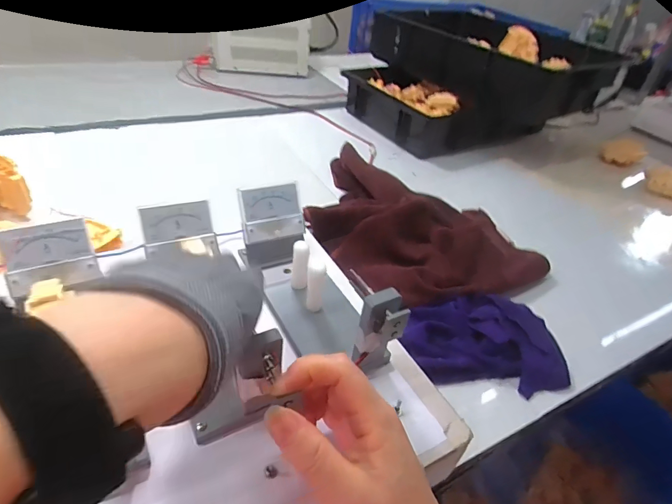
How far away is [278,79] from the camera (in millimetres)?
1157

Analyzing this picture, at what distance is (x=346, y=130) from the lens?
2.952ft

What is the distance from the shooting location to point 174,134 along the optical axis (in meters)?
0.82

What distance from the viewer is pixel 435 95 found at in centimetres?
91.3

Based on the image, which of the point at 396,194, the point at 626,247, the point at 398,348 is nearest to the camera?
the point at 398,348

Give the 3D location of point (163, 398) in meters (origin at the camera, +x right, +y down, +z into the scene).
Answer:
(-0.057, 0.048, 0.133)

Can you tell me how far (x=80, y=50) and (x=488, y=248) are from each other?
4.819ft

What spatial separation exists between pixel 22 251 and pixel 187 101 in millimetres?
717

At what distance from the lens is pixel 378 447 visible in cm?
22.5

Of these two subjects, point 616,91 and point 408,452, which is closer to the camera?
point 408,452

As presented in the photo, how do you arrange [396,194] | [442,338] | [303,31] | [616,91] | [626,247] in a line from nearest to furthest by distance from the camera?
[442,338]
[396,194]
[616,91]
[303,31]
[626,247]

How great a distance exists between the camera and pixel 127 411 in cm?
12.2

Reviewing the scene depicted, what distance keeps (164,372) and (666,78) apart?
6.688 feet

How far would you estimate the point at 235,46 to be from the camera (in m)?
1.09

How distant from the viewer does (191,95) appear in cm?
97.1

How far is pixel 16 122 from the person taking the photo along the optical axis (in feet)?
2.48

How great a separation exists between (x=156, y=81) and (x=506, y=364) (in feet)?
3.23

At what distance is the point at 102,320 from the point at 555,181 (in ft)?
4.57

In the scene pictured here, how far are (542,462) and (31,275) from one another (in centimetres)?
97.4

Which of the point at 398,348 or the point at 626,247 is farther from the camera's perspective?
the point at 626,247

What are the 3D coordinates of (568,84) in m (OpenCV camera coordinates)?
(0.437, -0.316, 0.783)

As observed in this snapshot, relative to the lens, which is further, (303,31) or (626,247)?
(626,247)

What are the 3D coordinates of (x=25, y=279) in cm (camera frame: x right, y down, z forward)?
(-24.7, 2.2, 32.0)
